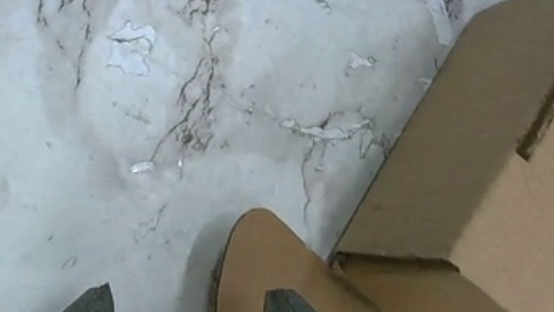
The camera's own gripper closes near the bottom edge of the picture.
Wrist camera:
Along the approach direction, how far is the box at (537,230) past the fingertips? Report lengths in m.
0.007 m
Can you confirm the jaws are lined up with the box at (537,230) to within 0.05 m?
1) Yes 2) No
2
